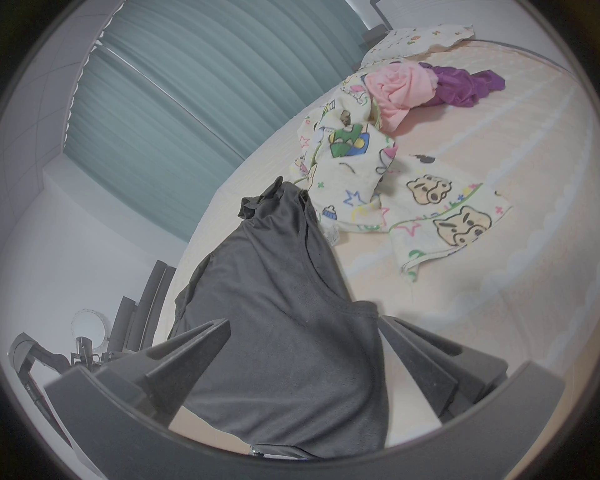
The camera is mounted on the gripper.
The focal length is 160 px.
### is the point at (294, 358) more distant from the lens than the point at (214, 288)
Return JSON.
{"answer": false}

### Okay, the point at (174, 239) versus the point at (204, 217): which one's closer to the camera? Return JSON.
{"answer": "point at (204, 217)"}

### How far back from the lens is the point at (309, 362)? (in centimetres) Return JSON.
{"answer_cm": 12.5}

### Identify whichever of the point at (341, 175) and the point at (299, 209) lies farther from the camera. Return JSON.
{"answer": "point at (299, 209)"}

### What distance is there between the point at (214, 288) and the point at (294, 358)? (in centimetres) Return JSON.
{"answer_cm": 26.6}

